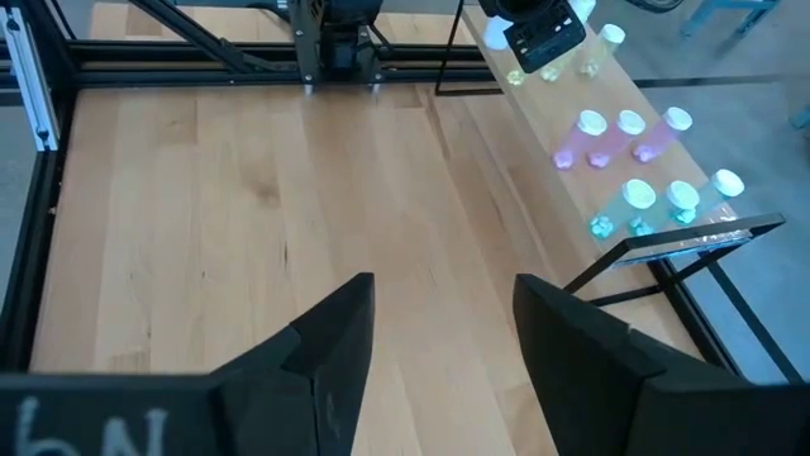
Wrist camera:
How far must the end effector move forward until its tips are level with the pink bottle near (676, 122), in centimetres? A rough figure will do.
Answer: 33 cm along the approach axis.
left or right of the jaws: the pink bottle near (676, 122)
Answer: Pretty sure it's right.
